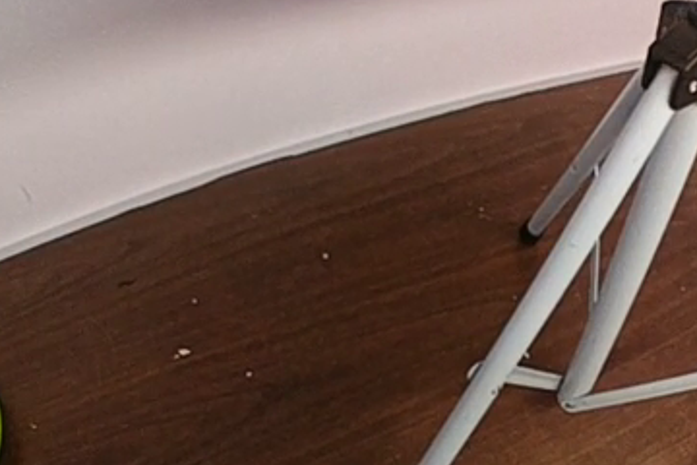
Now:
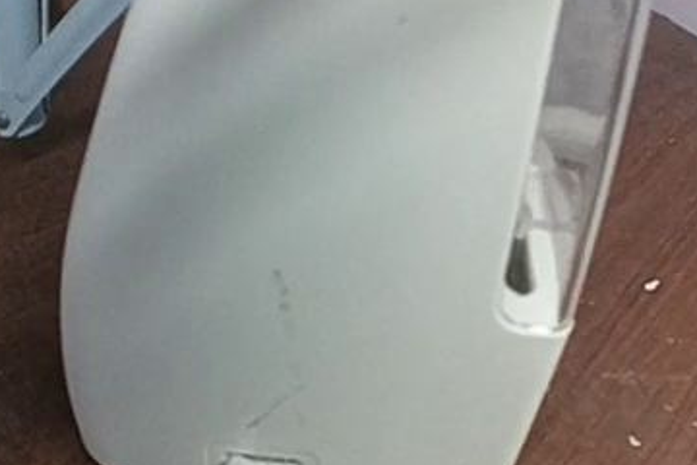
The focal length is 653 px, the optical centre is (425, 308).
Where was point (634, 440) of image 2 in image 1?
out of view
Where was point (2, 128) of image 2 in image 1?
[567, 406]
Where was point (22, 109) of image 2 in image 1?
[583, 406]
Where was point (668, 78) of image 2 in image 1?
out of view
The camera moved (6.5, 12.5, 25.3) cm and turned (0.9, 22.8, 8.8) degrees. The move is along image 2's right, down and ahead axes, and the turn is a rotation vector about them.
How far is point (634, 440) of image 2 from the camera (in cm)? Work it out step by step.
Match in image 1: out of view, so can't triangulate
Estimated depth ≈ 18.9 cm
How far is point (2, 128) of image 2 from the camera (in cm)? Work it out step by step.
Match in image 1: (567, 406)
Lens distortion: too large to triangulate
Estimated depth ≈ 16.9 cm
